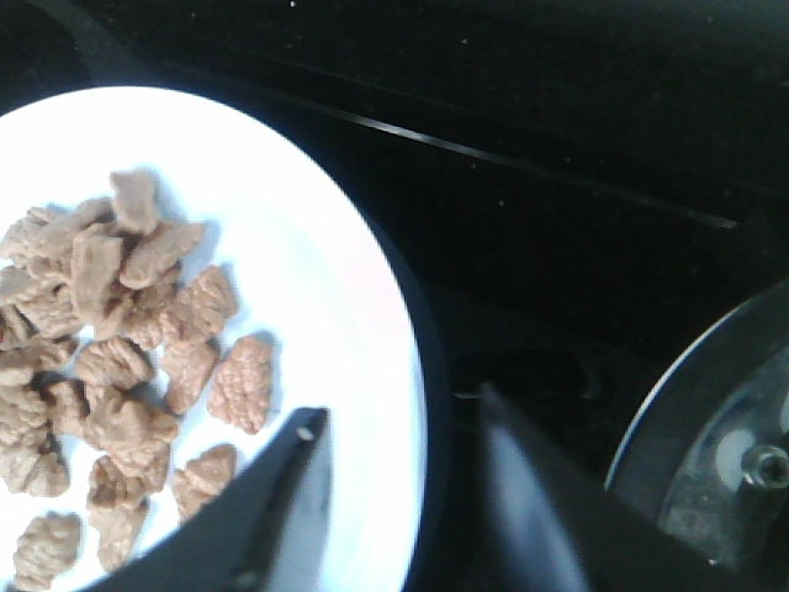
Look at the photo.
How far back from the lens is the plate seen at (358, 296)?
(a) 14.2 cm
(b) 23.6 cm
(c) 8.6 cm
(a)
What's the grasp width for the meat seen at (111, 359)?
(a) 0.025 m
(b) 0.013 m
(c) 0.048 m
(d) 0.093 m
(b)
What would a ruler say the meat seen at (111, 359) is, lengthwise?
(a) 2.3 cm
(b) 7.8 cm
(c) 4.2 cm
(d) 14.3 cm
(a)
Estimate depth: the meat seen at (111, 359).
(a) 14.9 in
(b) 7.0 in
(b)
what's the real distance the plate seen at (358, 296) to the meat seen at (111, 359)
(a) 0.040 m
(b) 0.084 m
(b)
